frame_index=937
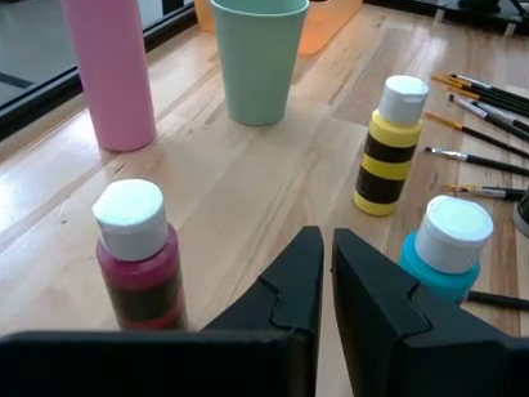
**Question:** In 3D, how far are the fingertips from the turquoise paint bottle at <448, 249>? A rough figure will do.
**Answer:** 0.09 metres

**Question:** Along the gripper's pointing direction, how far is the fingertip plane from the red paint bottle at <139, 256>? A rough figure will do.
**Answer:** 0.06 metres

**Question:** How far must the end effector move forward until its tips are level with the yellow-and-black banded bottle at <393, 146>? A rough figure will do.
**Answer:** 0.17 metres

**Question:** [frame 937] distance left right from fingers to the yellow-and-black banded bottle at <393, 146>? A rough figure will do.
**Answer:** right 0.06 metres

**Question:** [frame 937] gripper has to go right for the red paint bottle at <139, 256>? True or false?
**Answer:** false

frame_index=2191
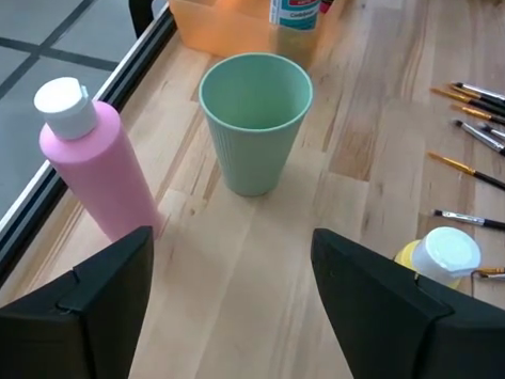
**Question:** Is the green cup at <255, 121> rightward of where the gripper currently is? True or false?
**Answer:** true

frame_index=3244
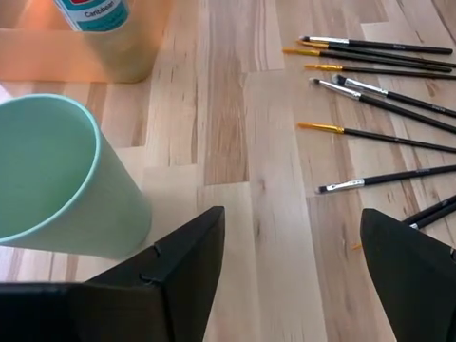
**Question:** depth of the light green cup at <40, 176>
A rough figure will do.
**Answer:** 0.20 metres

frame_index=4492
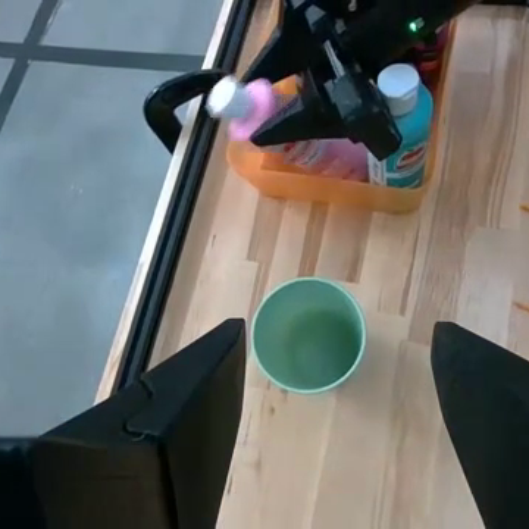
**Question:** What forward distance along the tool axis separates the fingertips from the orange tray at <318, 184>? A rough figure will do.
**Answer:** 0.34 metres

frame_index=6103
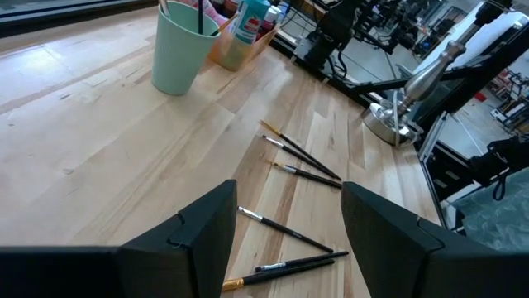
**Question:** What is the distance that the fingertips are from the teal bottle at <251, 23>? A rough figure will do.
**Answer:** 0.44 metres

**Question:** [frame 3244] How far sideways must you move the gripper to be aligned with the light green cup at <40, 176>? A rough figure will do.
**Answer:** left 0.16 metres

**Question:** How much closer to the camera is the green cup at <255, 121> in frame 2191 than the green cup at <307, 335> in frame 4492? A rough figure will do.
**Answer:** 0.11 metres

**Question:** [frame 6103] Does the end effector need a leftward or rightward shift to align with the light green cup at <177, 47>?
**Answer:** left

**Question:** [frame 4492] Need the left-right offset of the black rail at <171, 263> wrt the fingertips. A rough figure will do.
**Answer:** left 0.14 metres

